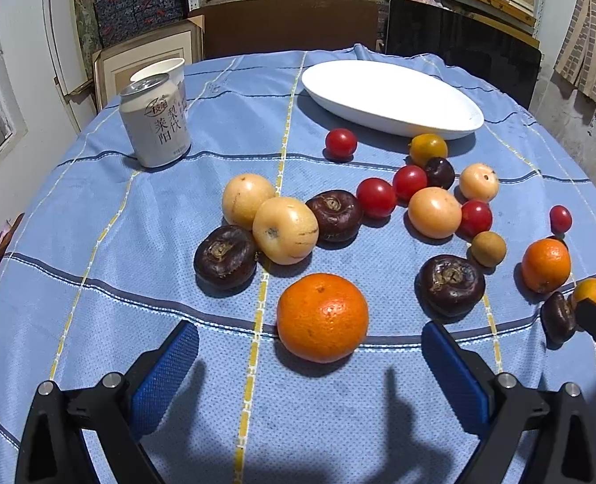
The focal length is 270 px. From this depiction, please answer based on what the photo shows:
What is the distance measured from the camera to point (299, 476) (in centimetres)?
9.9

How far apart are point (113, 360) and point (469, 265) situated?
24.0 cm

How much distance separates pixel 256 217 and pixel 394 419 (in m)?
0.145

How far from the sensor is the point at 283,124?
0.293 metres

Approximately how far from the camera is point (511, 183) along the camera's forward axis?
0.239 metres

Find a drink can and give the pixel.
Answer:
(155,124)

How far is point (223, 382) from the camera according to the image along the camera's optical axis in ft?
0.435

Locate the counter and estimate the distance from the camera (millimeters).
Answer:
(91, 231), 201 millimeters

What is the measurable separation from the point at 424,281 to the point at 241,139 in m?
0.229

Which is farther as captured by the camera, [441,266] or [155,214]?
[155,214]

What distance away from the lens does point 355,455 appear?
106mm

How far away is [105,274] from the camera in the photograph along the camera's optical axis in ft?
0.569

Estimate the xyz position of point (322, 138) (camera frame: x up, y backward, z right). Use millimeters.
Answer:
(110, -274, 26)

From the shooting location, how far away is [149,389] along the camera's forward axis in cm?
6.7

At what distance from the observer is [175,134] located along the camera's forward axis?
0.238 meters

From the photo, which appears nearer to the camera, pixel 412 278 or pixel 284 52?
pixel 412 278

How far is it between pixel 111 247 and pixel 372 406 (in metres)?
0.223

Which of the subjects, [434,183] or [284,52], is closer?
[434,183]

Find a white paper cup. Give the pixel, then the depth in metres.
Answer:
(162, 68), 0.268 metres

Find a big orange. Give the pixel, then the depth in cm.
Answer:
(322, 317), 11.7 cm

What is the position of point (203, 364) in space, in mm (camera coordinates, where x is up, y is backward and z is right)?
(-70, -138, -55)
